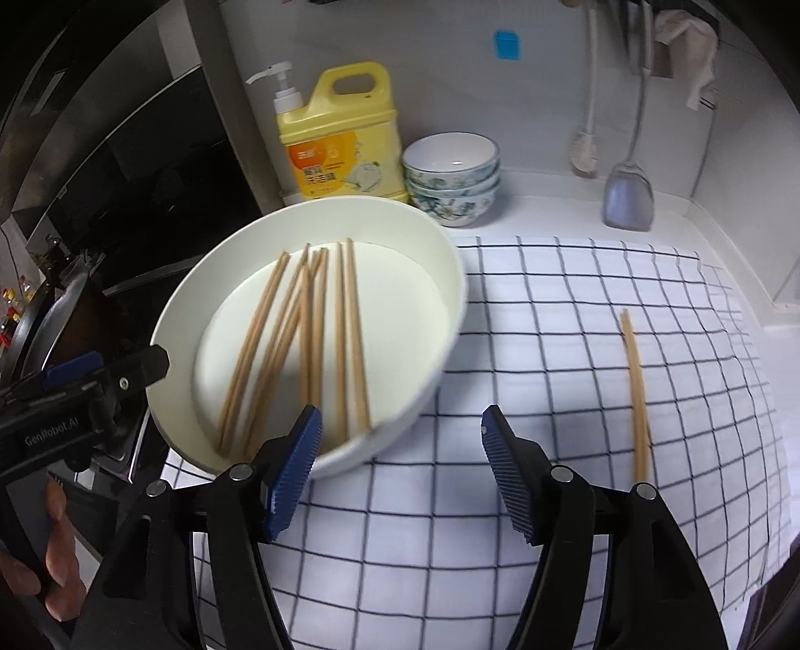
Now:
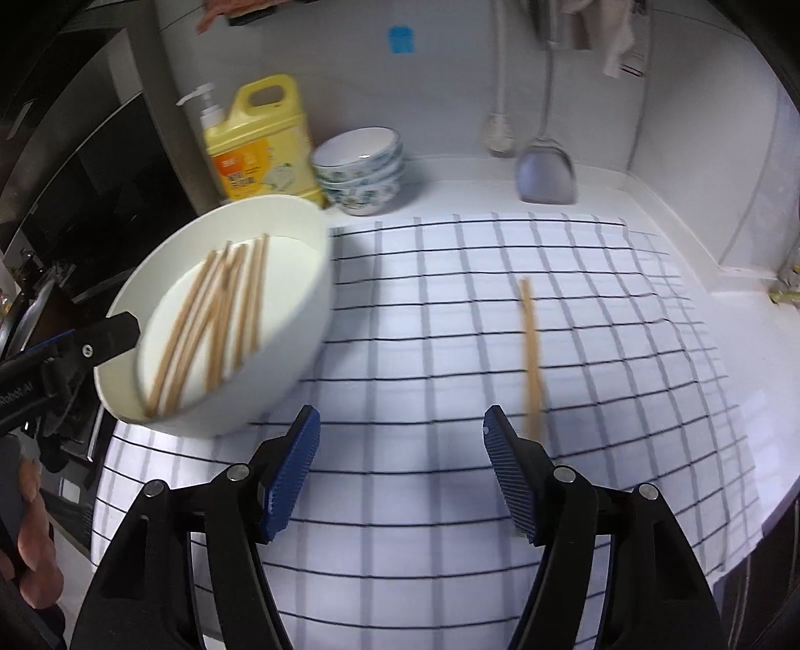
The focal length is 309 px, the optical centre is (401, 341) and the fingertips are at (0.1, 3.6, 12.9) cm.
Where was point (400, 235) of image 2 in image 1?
[501, 254]
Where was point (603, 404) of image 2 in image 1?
[689, 437]
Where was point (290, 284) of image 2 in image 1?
[391, 298]
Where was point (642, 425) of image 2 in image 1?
[717, 456]
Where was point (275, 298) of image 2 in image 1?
[372, 311]
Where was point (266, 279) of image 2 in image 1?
[358, 290]
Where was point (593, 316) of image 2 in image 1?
[681, 353]
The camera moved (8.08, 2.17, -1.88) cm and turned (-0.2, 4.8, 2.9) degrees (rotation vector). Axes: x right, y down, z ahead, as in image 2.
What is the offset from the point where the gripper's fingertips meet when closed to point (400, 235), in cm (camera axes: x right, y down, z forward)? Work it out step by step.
Same point in image 1: (501, 254)
Lens distortion: too large to triangulate
Depth by eye ≈ 34.5 cm
Right of the camera ≈ -0.1 cm
Down from the camera ≈ -12.4 cm
Offset = (right, down, depth) - fingertips = (-0.1, -12.4, 34.5) - (0.1, 3.6, 12.9) = (-0.2, -16.0, 21.6) cm
Between the fingers? no
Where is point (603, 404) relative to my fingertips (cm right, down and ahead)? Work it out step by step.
Same point in image 1: (689, 437)
Lens distortion: too large to triangulate
Depth by eye ≈ 21.7 cm
Right of the camera ≈ 17.2 cm
Down from the camera ≈ 5.3 cm
Offset = (right, down, depth) - fingertips = (17.2, 5.3, 21.7) - (0.1, 3.6, 12.9) = (17.1, 1.7, 8.8) cm
Between the fingers? no
